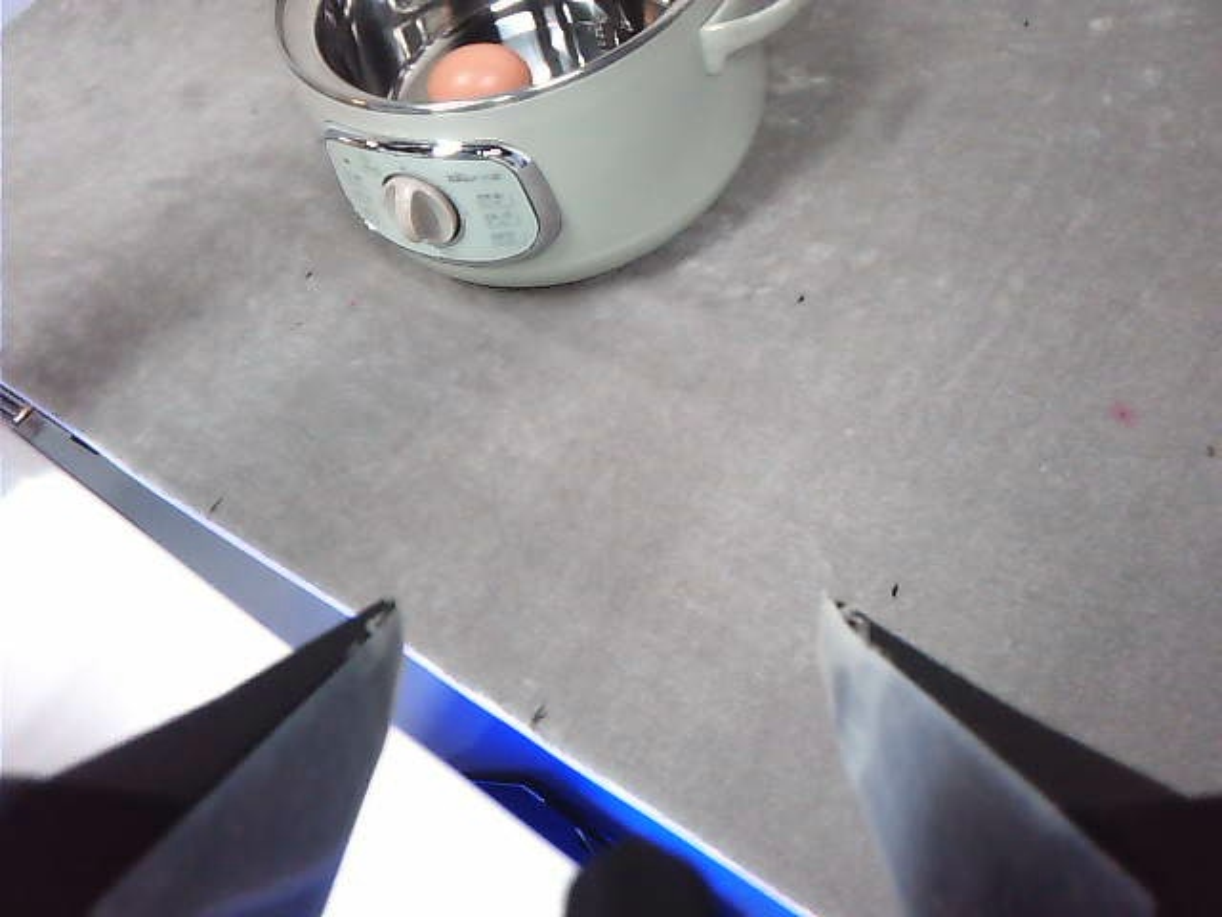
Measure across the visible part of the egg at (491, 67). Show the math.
True size ≈ 5.5 cm
Edge pixels: (428, 77), (526, 63)
Size in pixels = sqrt((526 - 428)^2 + (77 - 63)^2) = 99 px
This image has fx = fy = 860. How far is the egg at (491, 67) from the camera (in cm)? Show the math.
Depth = focal length * true size / size in pixels = 860 * 5.5 / 99 = 47.8 cm
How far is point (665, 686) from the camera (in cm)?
36.4
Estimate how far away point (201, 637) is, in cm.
41.6
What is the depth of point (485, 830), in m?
0.352
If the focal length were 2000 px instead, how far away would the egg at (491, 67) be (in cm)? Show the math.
Depth = focal length * true size / size in pixels = 2000 * 5.5 / 99 = 111.1 cm
